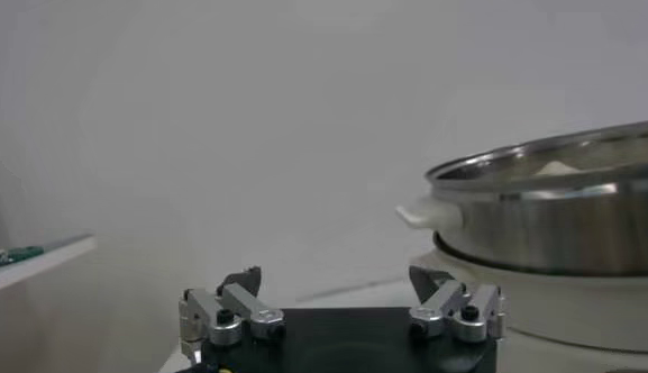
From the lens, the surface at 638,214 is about 23.0cm away.
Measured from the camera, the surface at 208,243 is 67.9cm away.
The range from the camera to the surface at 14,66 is 62.9cm.
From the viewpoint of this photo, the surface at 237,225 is 67.6cm away.
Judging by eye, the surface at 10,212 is 66.1cm from the camera.
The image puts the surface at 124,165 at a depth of 65.6cm.
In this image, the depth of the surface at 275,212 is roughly 67.5cm.
